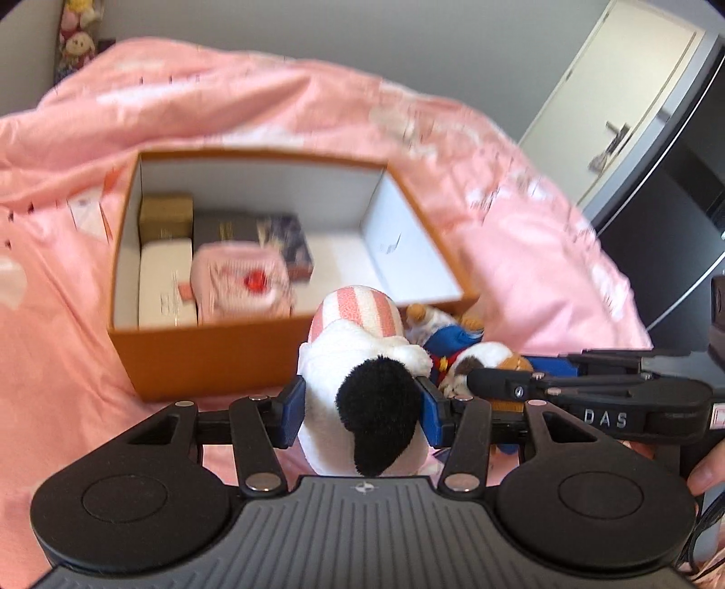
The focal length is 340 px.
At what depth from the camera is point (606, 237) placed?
1.81 metres

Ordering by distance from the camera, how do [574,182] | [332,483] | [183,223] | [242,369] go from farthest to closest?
1. [574,182]
2. [183,223]
3. [242,369]
4. [332,483]

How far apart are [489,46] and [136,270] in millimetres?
2406

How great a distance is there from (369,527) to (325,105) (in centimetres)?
62.8

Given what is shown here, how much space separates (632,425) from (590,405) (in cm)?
2.5

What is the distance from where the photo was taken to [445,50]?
5.480 feet

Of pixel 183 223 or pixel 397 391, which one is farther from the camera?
pixel 183 223

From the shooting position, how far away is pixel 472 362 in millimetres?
211

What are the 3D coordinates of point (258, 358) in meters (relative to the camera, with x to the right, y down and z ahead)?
(-0.077, 0.042, 0.239)

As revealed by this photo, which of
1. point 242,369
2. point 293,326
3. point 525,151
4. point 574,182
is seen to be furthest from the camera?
point 525,151

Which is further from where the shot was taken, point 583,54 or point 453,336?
point 583,54

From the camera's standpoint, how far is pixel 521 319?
367 millimetres

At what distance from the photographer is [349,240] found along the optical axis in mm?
456

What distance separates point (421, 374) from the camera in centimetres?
14.9

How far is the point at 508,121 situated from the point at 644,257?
1430 millimetres

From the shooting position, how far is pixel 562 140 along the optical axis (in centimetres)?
196.2

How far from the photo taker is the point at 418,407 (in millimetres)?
127

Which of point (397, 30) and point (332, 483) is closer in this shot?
point (332, 483)

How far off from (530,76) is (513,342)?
2485 mm

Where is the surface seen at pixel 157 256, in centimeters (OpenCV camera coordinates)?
(-20.9, -4.6, 29.6)

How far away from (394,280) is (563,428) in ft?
1.13

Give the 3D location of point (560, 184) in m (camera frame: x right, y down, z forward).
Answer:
(1.416, -0.845, 2.034)

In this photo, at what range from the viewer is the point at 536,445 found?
0.226 ft
